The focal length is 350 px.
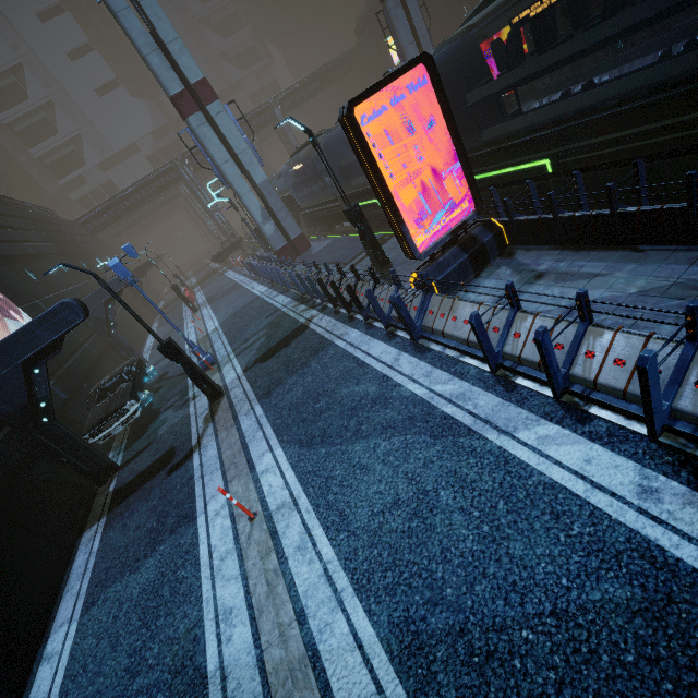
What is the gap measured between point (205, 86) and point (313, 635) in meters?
23.1

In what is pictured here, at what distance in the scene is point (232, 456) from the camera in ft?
27.9

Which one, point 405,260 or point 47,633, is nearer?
point 47,633

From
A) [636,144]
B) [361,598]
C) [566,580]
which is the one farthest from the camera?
[636,144]

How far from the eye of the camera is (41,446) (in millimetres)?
10172

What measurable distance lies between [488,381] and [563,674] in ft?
12.7

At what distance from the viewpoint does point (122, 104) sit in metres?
67.5

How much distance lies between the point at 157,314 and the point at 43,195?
68.0m

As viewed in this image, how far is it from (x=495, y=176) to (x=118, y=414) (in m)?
13.9

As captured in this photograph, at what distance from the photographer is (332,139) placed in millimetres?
17109

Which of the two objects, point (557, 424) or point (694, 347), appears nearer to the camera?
point (694, 347)

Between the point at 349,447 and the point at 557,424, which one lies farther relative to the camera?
the point at 349,447

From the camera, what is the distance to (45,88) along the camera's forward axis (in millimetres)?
62531

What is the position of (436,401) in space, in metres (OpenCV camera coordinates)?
(1.61, 0.97, 6.40)

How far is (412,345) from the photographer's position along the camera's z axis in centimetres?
821

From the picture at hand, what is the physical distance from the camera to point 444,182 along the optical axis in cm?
1160

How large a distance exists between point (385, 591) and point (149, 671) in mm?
3953

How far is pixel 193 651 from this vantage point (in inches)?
200

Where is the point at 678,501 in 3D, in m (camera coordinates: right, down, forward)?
(3.37, 1.55, 3.56)

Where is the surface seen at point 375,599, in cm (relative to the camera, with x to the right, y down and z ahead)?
(33, 312, 434)

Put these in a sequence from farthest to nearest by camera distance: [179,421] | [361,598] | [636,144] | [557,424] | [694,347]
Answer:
[179,421] → [636,144] → [557,424] → [361,598] → [694,347]

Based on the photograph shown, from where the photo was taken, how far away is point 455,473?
5.10 meters

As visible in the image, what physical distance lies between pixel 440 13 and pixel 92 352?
4148 centimetres
